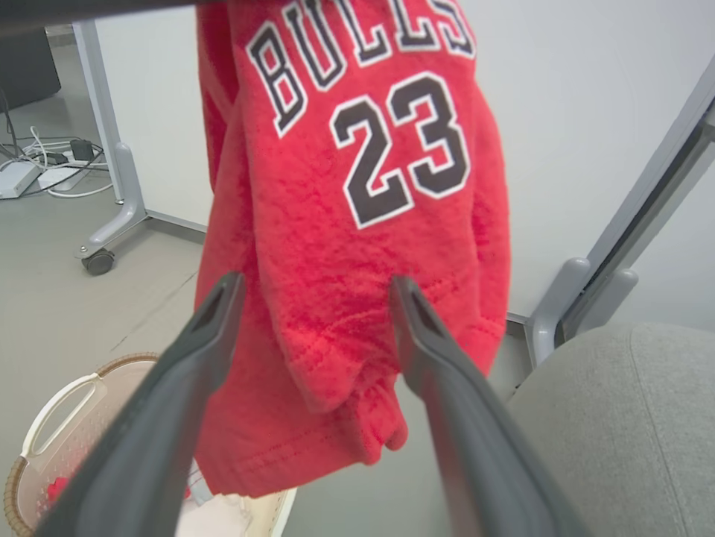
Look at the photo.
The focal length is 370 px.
Of the surface at [611, 262] and the surface at [340, 273], which lies nearer to the camera? surface at [340, 273]
Of the surface at [328, 31] and the surface at [185, 179], which lies nearer to the camera? surface at [328, 31]
Of the surface at [678, 365] and the surface at [228, 321], which lies nearer to the camera? surface at [228, 321]
From where this photo was taken, how far away is the surface at [38, 150] (cm)? 105.7
